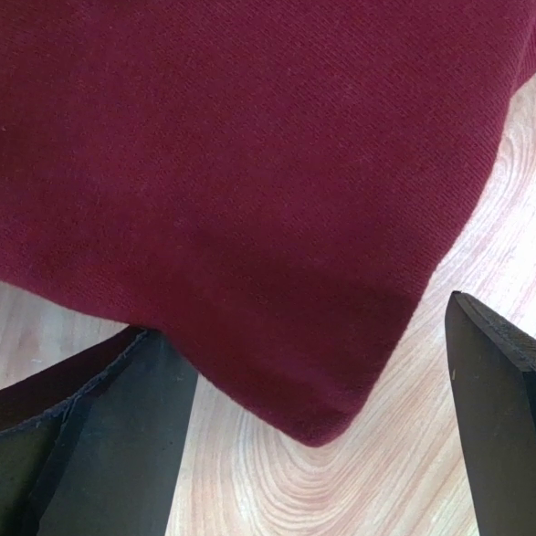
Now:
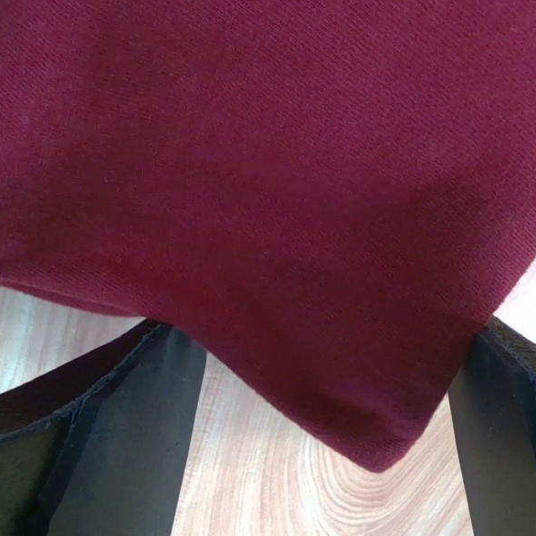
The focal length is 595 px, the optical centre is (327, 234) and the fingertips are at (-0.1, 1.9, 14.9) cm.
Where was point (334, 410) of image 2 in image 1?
[267, 381]
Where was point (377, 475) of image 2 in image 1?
[318, 471]
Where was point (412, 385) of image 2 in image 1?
[345, 351]
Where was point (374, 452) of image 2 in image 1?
[309, 425]
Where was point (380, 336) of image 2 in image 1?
[303, 303]
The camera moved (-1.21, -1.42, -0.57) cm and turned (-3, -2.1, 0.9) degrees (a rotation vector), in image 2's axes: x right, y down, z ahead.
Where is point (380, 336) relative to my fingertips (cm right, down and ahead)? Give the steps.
In image 1: (303, 303)
Lens distortion: small
Without the rotation = (303, 303) rotated by (3, 2.1, -0.9) degrees = (326, 272)
Parallax in y = 272 - 336 = -64 px
Pixels from centre = 272 - 234 = 38 px
Depth = (focal length × move down - pixels from centre × move ahead) / parallax = (595 × (-1.42) - 38 × (-0.57)) / (-64) = (-844.9 - (-21.66)) / (-64) = -823.24 / (-64) = 12.9 cm
Right of the camera = (x - centre x) × depth / focal length = (380 - 327) × 12.9 / 595 = 1.1 cm
Down from the camera = (y - centre y) × depth / focal length = (336 - 234) × 12.9 / 595 = 2.2 cm
Offset = (right, down, depth) - fingertips = (1.1, 2.2, 12.9) - (-0.1, 1.9, 14.9) = (1.2, 0.3, -2.0) cm
Is that point where the fingertips would close? maybe
